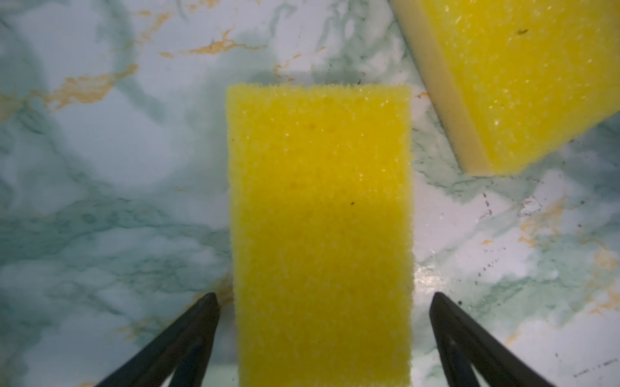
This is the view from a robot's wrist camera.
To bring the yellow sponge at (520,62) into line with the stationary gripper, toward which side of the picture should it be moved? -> Left
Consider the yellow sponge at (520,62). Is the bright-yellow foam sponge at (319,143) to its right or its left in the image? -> Left
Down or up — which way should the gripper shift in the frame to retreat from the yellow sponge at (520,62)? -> Down
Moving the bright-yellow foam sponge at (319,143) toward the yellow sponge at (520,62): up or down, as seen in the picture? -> Up
